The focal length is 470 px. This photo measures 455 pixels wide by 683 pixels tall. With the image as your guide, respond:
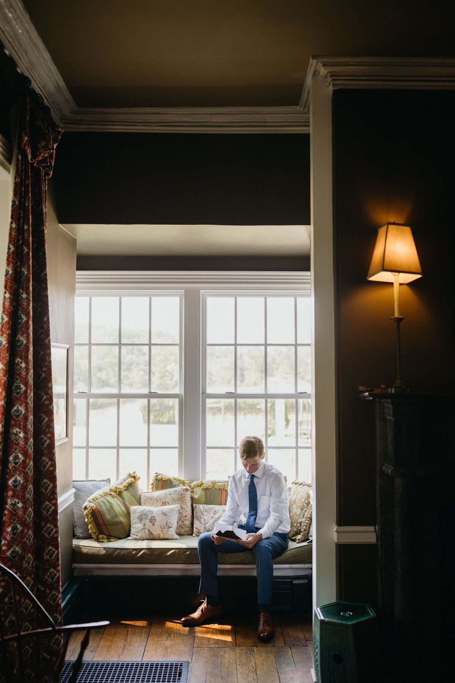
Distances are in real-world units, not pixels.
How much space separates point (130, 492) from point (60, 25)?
9.70 feet

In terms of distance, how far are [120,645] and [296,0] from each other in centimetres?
348

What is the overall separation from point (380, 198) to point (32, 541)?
2449 mm

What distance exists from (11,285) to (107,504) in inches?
71.2

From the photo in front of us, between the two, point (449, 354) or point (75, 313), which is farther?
point (75, 313)

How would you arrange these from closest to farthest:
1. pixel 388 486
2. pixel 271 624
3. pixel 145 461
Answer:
pixel 388 486 → pixel 271 624 → pixel 145 461

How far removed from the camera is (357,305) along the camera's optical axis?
2443 mm

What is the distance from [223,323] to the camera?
13.1 ft

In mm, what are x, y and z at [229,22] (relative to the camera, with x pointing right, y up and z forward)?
(8, 1518, 2221)

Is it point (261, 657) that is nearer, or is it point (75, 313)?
point (261, 657)

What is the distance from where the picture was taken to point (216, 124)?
298 centimetres

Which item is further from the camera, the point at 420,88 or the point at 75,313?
the point at 75,313

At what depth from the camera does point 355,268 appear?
246cm

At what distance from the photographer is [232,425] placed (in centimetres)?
392

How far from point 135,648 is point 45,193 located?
8.56 ft

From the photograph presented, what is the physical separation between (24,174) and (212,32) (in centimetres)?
116

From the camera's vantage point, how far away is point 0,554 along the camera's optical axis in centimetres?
204

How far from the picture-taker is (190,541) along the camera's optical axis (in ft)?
10.7

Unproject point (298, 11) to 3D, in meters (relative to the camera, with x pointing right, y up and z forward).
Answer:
(0.33, 1.53, 2.16)

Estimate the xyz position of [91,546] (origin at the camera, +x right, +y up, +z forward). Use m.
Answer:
(-0.92, -1.39, 3.15)

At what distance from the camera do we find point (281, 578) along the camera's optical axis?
10.2 ft

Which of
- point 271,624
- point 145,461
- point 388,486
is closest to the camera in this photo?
point 388,486

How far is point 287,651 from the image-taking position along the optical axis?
267cm
